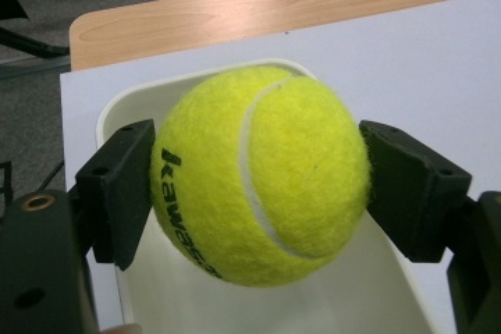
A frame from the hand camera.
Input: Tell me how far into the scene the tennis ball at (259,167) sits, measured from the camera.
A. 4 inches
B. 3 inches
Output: B
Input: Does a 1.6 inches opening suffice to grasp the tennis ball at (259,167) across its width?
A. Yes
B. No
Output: B
